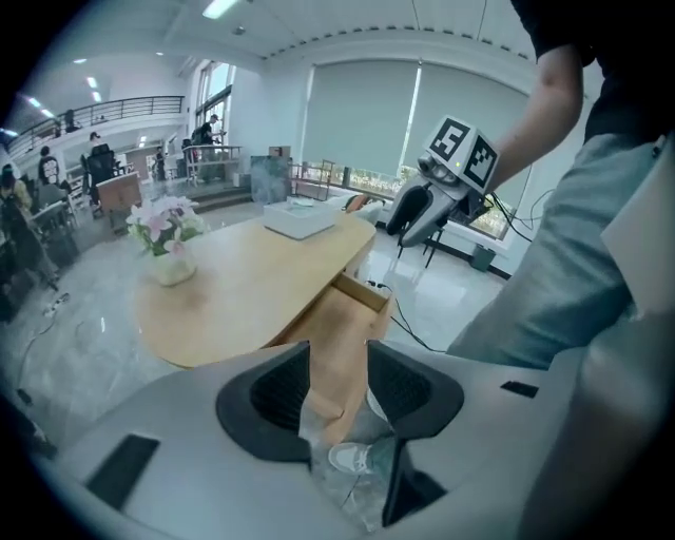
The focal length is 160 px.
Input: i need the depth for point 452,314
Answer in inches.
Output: 39.3
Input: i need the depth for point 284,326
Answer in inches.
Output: 10.7
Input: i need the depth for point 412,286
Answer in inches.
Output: 48.3
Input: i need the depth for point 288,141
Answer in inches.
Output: 95.1
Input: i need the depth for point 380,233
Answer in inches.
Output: 85.0
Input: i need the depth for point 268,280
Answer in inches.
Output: 14.4
